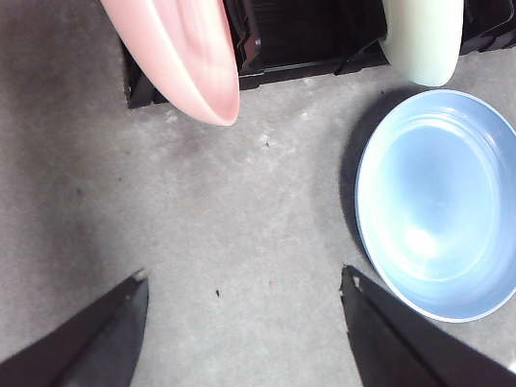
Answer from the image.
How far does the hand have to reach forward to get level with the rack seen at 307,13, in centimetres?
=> Approximately 29.3 cm.
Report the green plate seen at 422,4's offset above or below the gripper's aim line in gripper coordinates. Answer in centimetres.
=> It's 7.6 cm up in the gripper's frame.
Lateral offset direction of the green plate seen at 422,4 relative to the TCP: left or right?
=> Right!
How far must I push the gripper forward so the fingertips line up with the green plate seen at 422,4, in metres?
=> About 0.150 m along the axis.
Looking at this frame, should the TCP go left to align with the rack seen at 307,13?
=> No
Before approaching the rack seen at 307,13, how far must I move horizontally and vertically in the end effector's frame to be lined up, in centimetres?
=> The gripper should go 5.0 cm right and 7.1 cm up.
